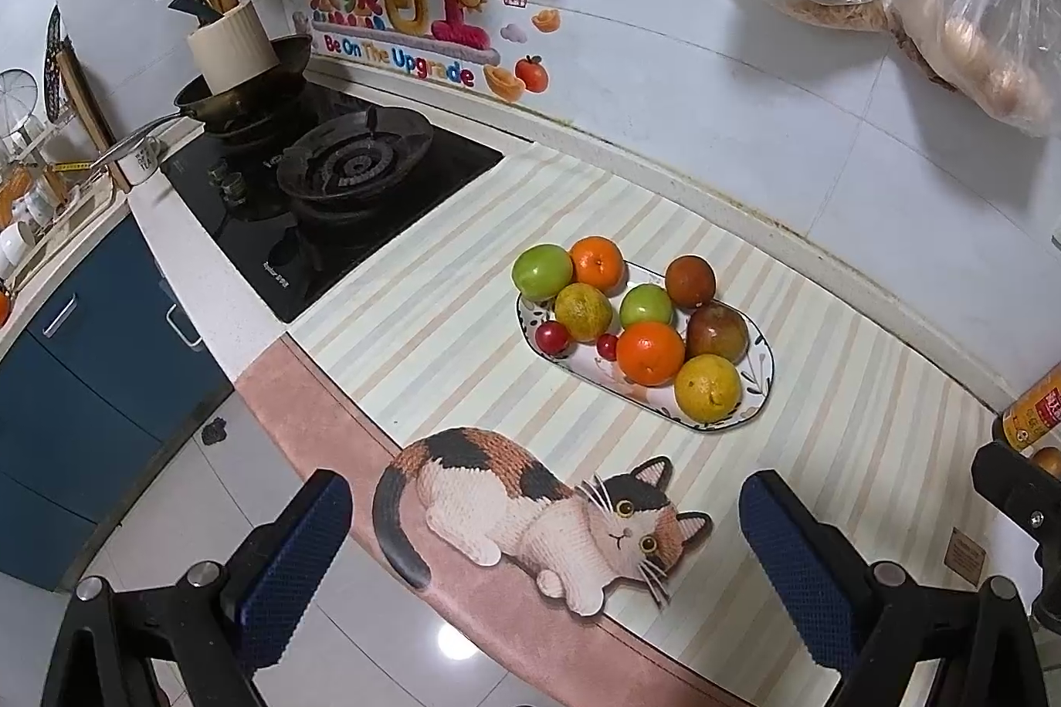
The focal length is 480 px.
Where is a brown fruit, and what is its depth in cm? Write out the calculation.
Pixel: (687, 279)
Edge pixels: (690, 255), (690, 308)
Size in pixels = 308 - 255 = 53 px
Real size ≈ 5.3 cm
Distance from the camera = focal length · real size / size in pixels = 480 · 5.3 / 53 = 48.0 cm
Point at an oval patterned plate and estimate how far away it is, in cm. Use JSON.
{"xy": [580, 358], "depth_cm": 47.4}
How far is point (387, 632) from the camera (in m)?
0.941
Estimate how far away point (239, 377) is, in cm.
46.8
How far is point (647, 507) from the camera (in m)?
0.397
